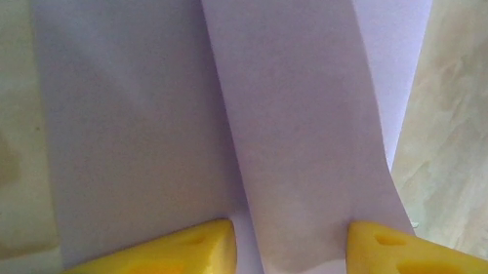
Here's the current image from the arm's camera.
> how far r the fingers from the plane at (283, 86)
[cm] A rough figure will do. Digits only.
4
